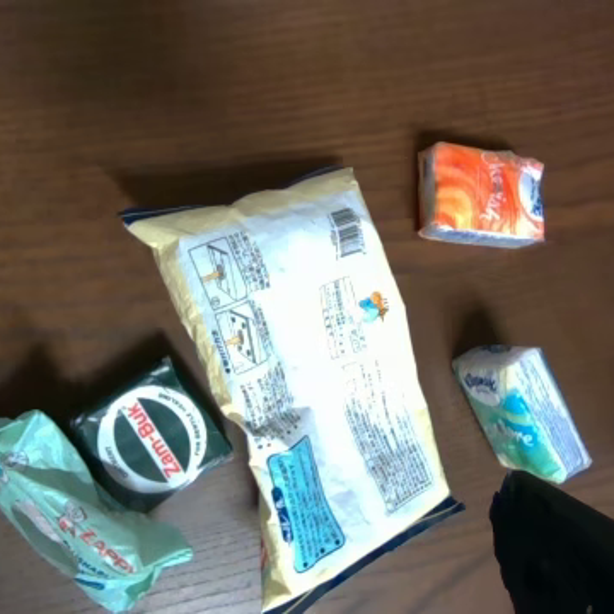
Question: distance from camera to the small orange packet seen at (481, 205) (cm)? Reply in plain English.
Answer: About 31.2 centimetres.

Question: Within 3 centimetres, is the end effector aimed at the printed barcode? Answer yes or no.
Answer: no

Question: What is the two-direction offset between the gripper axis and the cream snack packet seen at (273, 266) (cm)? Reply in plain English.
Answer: The sideways and vertical offset from the gripper's axis to the cream snack packet seen at (273, 266) is 1.7 centimetres right and 2.7 centimetres down.

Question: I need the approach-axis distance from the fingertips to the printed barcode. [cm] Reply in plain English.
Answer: About 20.3 centimetres.

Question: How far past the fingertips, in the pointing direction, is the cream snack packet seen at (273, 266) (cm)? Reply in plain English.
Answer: That'd be 17.5 centimetres.

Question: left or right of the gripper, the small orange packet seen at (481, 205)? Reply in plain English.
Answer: It's right for the small orange packet seen at (481, 205).

